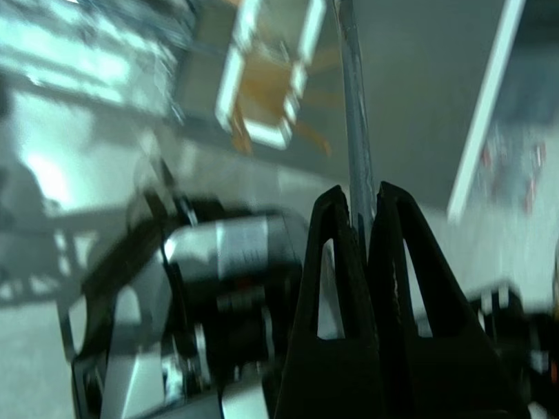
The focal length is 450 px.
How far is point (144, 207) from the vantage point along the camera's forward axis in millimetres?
950

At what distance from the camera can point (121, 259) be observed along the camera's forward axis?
91.0cm

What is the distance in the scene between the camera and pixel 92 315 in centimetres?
92.6

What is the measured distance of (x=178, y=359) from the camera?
838 mm

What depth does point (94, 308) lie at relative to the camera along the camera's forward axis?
3.037 feet

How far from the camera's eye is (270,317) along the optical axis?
900 millimetres

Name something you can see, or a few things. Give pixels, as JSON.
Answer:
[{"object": "spoon handle", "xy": [353, 112]}]

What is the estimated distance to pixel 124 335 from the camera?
2.508 feet
